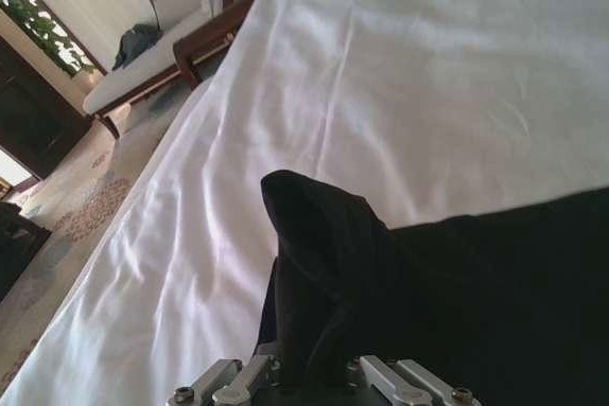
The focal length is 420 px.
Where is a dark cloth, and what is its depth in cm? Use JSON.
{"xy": [140, 37], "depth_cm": 328.6}
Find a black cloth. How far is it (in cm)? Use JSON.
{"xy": [510, 301], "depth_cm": 22.3}
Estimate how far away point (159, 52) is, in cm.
302.4
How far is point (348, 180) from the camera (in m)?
0.371
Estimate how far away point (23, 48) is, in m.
4.285
